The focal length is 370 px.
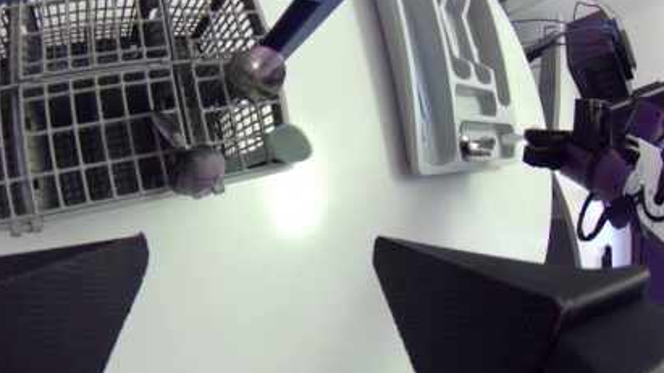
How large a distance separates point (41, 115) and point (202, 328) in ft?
0.733

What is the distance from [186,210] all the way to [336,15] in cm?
29.6

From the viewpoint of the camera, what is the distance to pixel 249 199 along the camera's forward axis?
32.9 cm

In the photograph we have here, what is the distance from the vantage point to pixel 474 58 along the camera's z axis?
55.7 centimetres

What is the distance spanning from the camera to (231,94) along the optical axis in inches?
8.05

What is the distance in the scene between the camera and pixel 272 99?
0.218 metres

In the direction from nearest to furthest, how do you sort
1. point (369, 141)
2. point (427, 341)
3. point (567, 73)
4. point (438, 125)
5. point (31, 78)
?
1. point (427, 341)
2. point (31, 78)
3. point (369, 141)
4. point (438, 125)
5. point (567, 73)

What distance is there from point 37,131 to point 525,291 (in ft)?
0.682

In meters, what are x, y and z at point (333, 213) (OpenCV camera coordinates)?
(0.002, 0.029, 0.382)

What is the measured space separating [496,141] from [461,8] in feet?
0.771

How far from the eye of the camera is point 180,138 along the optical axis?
18.1 cm

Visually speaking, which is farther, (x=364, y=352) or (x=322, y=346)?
(x=364, y=352)

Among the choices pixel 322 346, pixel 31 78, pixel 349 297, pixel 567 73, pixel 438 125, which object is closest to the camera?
pixel 31 78

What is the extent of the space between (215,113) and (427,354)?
0.170 m

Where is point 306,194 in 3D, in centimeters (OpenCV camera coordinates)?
(-2.6, 0.8, 36.5)

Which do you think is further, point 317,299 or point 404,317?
point 317,299

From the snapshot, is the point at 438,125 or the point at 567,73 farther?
the point at 567,73

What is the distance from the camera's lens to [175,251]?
28.5 centimetres

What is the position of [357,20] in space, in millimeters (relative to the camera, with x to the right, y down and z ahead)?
(40, -212, 439)

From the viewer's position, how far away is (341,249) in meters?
0.384

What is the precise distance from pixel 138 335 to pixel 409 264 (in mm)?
267

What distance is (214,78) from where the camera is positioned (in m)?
0.197

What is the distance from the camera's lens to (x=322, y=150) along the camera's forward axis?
15.03 inches
